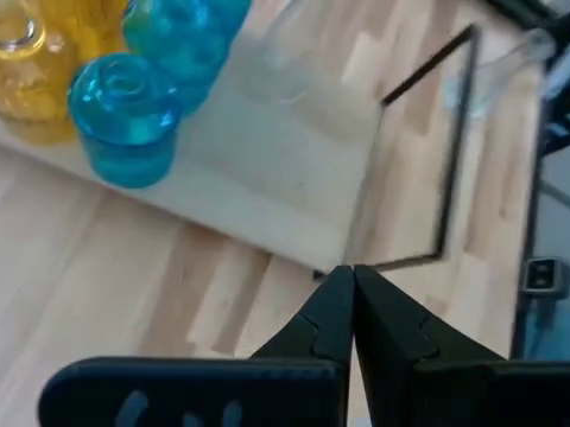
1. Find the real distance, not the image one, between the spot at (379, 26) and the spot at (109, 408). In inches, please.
22.2 inches
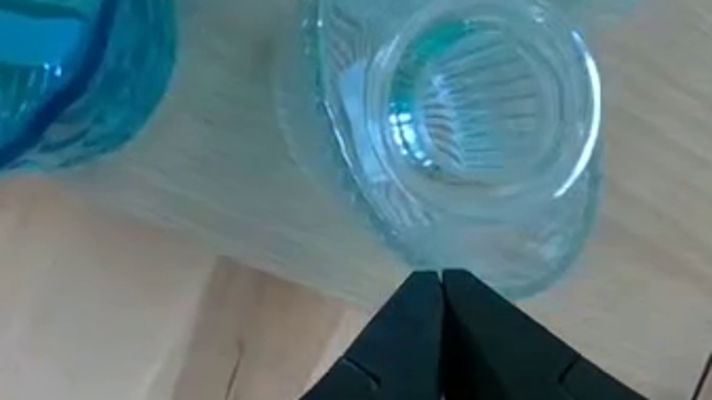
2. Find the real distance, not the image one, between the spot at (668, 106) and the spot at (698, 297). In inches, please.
2.2 inches
